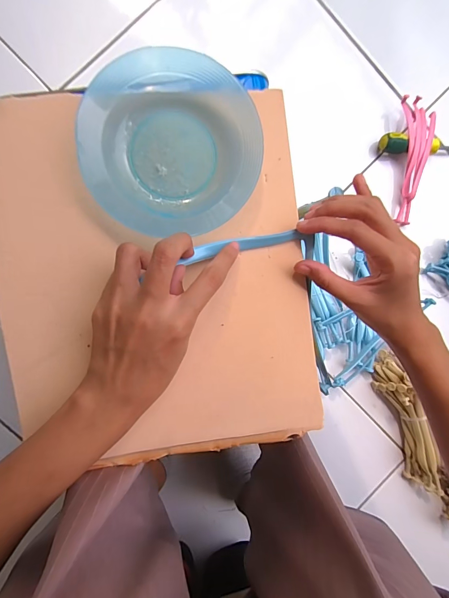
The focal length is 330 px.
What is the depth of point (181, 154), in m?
0.230
